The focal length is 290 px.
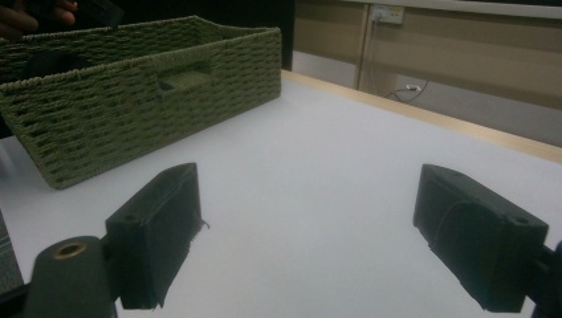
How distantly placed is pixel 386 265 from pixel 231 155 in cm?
23.7

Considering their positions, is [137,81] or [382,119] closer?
[137,81]

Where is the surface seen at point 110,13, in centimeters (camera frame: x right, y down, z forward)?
(-18.7, -15.9, 31.4)

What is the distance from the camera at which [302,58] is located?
2.247m

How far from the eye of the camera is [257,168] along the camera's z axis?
36.8 centimetres

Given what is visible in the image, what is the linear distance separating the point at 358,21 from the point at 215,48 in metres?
1.653

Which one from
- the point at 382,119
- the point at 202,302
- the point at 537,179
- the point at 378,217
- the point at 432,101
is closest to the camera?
the point at 202,302

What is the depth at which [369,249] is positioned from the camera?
10.34 inches

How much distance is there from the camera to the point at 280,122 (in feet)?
1.548

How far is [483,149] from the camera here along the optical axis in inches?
15.66

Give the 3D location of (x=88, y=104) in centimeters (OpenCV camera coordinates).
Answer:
(-21.9, -6.2, 32.6)

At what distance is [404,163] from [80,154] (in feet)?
1.315

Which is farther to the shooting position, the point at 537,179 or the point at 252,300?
the point at 537,179

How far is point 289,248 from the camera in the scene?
0.265 meters

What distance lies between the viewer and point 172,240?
0.074m

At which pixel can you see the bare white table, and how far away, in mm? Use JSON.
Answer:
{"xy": [318, 145], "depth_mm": 414}

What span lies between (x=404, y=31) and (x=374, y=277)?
5.733ft

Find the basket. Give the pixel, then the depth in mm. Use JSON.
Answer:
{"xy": [133, 98], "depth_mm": 359}

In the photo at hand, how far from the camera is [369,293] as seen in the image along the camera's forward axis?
0.227 metres
